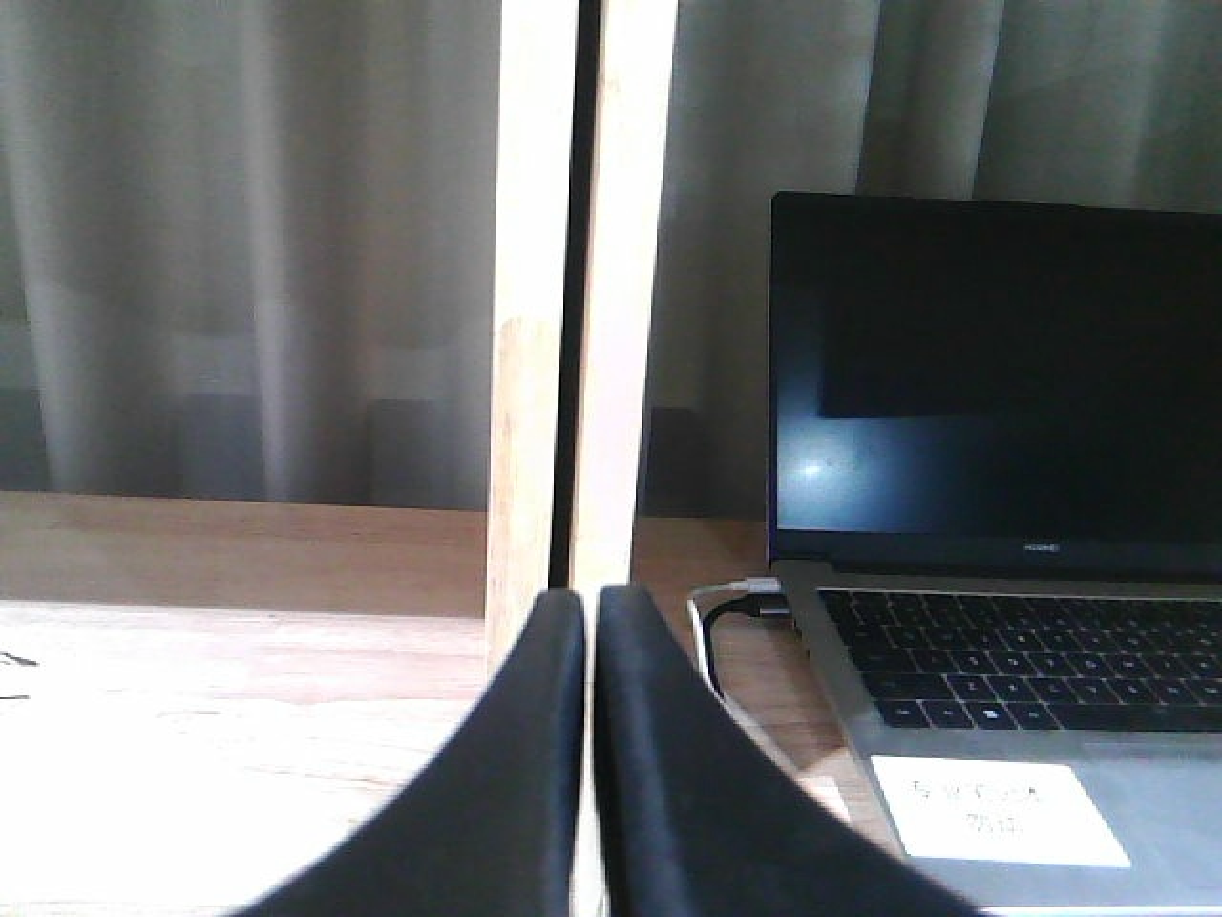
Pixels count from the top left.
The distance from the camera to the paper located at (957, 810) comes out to 35.2 centimetres.
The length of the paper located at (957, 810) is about 8.0 centimetres.
